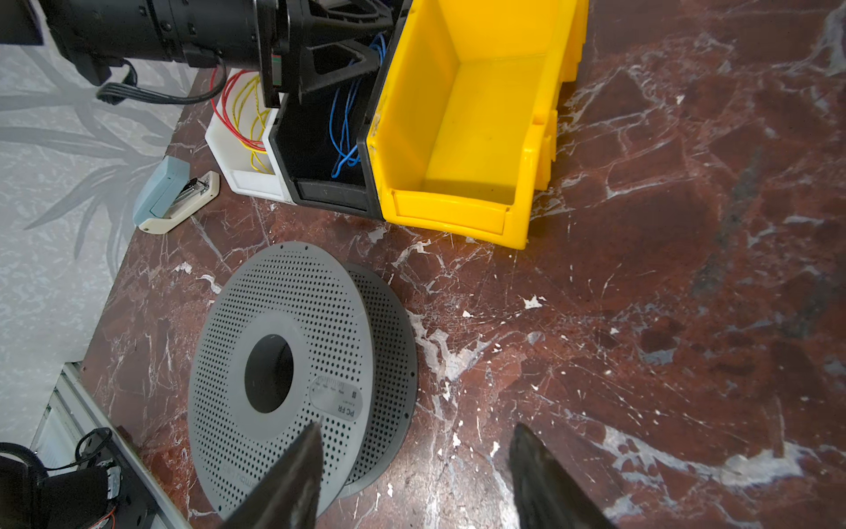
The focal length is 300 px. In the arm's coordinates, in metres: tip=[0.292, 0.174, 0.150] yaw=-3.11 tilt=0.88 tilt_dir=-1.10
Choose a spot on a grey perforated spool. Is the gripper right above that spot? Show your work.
Grey perforated spool: pixel (283, 366)
Where the gripper would land: (499, 396)
Error right in the image ≈ -0.182 m
Error up in the image ≈ 0.021 m
Image right, in the arm's axes = (cos(yaw), sin(yaw)) = (cos(-3.11), sin(-3.11)) = (-1.000, -0.032)
Image up, in the arm's axes = (-sin(yaw), cos(yaw)) = (0.032, -1.000)
Move = error right × image right + error up × image up = -0.182 × (-1.000, -0.032) + 0.021 × (0.032, -1.000) = (0.183, -0.015) m
New position = tip + move = (0.292, 0.174) + (0.183, -0.015) = (0.475, 0.159) m
Length of the move = √(0.183² + (-0.015)²) = 0.184 m
Lined up (within 0.02 m)? 0.184 ≥ 0.02, so no
